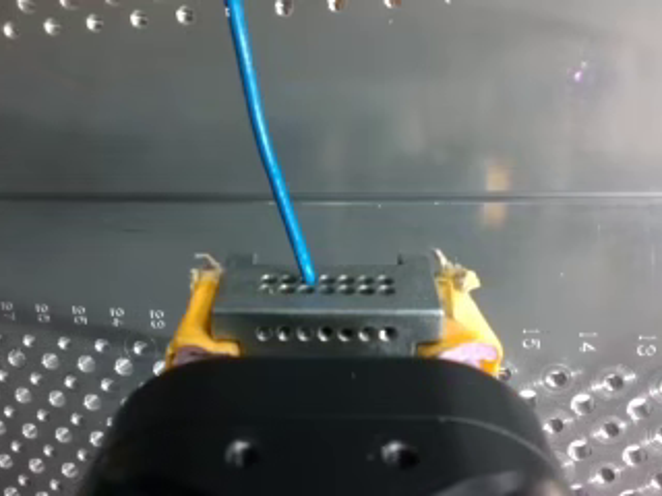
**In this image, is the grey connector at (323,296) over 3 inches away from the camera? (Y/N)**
Y.

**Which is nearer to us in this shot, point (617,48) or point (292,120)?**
point (617,48)

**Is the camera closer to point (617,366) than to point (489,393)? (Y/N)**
N.

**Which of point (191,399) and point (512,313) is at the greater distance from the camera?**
point (512,313)

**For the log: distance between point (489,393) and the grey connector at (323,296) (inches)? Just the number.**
1.9

